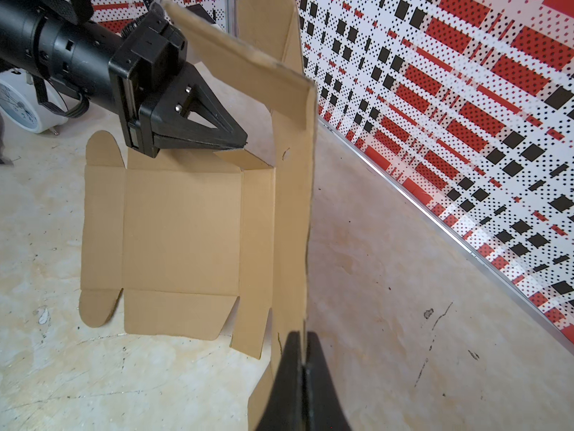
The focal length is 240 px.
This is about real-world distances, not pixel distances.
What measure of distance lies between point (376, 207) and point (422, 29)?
286 millimetres

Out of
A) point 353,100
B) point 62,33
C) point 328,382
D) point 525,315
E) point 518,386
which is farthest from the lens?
point 353,100

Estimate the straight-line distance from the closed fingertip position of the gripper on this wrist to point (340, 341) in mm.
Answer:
267

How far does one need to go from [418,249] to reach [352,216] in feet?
0.427

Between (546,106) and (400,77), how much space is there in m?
0.218

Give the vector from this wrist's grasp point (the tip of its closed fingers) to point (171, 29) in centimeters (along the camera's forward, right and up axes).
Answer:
(9.6, -9.4, 18.6)

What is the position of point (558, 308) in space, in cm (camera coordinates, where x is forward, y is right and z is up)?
(40.5, 47.6, -15.2)

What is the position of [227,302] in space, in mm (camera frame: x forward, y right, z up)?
(292, -69, -96)

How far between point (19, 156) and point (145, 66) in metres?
0.389

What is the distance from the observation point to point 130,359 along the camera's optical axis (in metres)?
0.285

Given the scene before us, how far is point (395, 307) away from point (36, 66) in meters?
0.458

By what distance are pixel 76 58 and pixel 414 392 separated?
1.541ft

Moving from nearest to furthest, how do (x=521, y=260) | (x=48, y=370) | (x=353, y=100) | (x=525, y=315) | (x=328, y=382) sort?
1. (x=328, y=382)
2. (x=48, y=370)
3. (x=525, y=315)
4. (x=521, y=260)
5. (x=353, y=100)

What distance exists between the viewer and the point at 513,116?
0.343 meters

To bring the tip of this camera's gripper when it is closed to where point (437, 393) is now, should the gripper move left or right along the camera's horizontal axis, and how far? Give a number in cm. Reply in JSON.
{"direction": "right", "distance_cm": 19.4}

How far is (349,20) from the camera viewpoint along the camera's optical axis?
18.10 inches

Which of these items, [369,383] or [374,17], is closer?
[369,383]

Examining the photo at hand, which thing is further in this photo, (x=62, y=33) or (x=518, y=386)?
(x=518, y=386)

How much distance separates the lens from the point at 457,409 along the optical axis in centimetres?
30.5

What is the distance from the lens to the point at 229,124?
9.24 inches

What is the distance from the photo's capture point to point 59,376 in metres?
0.270

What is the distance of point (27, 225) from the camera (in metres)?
0.347

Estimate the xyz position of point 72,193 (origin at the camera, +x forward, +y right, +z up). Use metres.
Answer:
(0.382, -0.327, 0.033)

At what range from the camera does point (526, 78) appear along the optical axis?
31.4 cm

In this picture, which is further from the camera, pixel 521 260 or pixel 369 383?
pixel 521 260

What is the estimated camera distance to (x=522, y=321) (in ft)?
1.251

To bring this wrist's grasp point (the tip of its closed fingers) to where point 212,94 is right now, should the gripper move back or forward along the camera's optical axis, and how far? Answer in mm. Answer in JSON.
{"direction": "forward", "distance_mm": 134}
